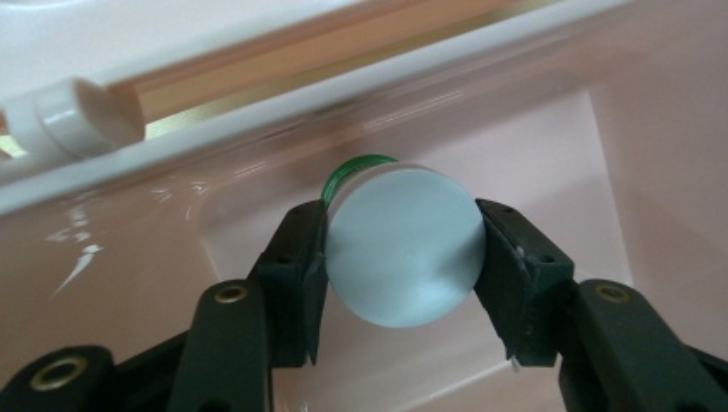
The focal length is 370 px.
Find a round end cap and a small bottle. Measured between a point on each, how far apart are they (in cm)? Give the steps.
Round end cap: pixel (72, 121), depth ≈ 4.1 cm
Small bottle: pixel (404, 249), depth ≈ 8.3 cm
Offset across the image ≈ 4.5 cm
Depth offset = 8.3 - 4.1 = 4.2 cm
Distance = √(offset across the image² + depth offset²) = √(4.5² + 4.2²) = 6.2 cm
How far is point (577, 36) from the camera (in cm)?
17.7
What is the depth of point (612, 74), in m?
0.175
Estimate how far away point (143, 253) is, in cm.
16.7
